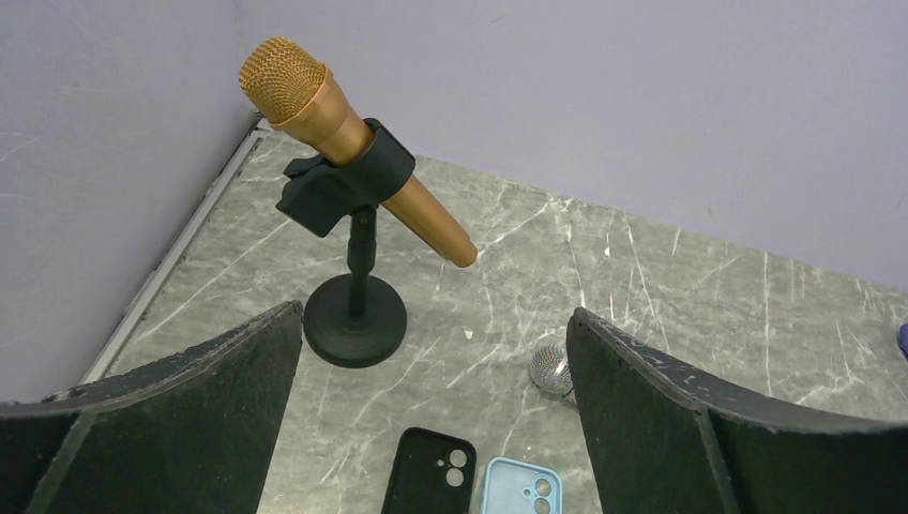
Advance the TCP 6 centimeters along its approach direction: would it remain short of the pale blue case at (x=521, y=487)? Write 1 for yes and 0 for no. 0
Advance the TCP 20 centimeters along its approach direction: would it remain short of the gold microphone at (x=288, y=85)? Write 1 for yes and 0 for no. 0
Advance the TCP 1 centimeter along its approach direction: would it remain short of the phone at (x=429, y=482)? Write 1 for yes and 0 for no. 1
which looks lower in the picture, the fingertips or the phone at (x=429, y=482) the phone at (x=429, y=482)
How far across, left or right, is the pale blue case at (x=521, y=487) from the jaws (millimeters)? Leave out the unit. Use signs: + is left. -72
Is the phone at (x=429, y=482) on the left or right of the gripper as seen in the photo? left
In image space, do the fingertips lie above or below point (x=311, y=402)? above
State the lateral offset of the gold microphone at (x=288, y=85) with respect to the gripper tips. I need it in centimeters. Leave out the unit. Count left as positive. +8.7
